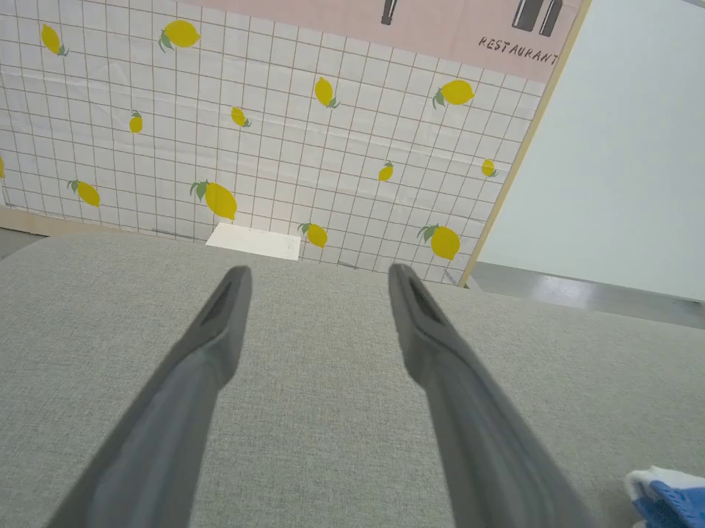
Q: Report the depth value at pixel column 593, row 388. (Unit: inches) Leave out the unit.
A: 13.4
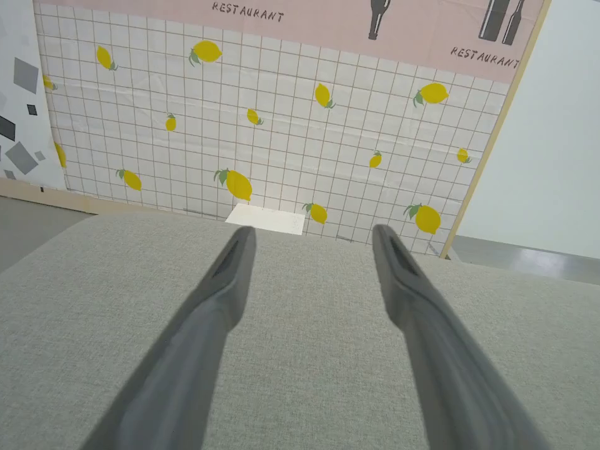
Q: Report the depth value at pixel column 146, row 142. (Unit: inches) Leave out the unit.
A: 35.1
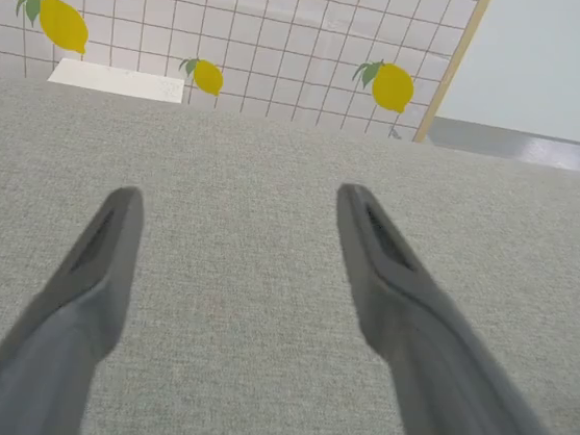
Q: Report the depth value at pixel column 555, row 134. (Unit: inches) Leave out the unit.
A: 50.2
